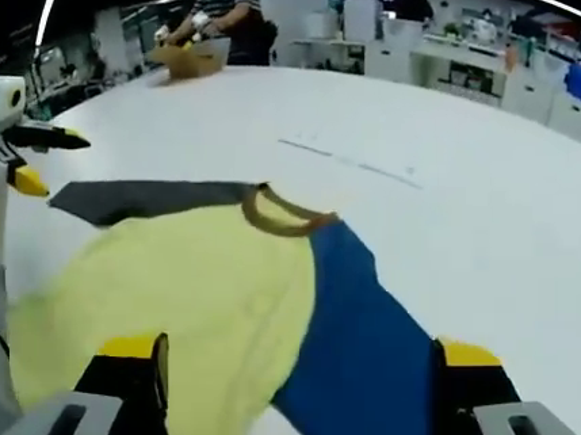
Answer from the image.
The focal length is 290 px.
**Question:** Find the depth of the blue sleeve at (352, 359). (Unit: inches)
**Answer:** It's roughly 8.4 in from the lens.

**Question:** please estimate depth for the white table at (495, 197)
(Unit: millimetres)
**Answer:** Its depth is about 367 mm.

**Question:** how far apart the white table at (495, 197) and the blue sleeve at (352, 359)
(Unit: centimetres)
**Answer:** Roughly 34.2 cm.

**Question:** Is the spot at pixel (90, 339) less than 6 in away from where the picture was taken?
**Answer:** No.

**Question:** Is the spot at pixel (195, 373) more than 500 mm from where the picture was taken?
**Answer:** No.

